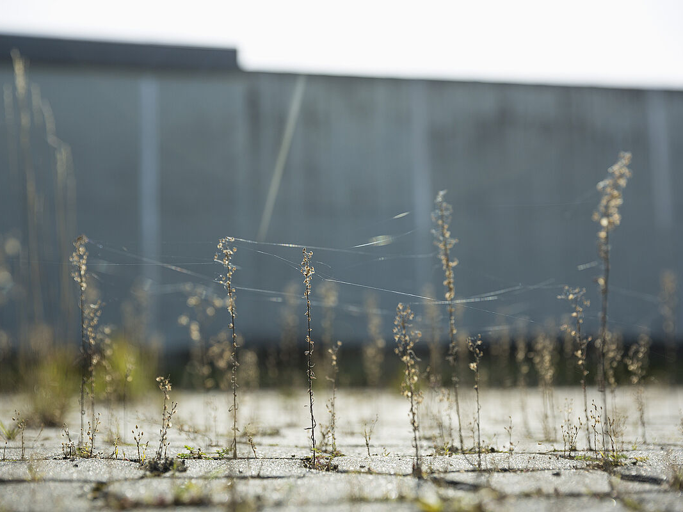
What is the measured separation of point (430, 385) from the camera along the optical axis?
3.47 m

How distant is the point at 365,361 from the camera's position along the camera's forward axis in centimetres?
944

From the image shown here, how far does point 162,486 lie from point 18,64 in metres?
3.63

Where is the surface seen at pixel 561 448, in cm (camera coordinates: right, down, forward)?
(132, 116, 345)

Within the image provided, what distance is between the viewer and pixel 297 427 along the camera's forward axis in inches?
185

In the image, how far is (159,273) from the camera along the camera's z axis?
11349 mm

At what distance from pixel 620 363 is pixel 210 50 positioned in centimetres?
1126

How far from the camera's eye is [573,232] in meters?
12.9

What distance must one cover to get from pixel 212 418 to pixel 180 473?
224cm

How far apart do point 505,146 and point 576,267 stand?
3.10 meters

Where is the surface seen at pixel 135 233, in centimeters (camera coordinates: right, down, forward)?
(-413, -44, 1150)

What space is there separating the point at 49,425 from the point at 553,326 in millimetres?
4987

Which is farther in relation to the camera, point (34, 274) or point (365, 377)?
point (365, 377)

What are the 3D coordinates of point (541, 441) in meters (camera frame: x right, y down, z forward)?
(1.32, 1.22, 3.78)

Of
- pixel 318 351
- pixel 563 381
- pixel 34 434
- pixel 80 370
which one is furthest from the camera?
pixel 318 351

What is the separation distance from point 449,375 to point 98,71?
29.3 ft

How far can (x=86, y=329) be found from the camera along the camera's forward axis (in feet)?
11.0

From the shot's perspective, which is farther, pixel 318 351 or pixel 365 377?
pixel 318 351

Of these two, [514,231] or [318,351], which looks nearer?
[318,351]

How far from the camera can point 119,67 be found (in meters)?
11.5

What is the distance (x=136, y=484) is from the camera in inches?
99.8

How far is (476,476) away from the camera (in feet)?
8.81

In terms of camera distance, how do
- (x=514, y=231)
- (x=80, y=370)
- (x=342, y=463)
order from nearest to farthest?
(x=342, y=463) → (x=80, y=370) → (x=514, y=231)
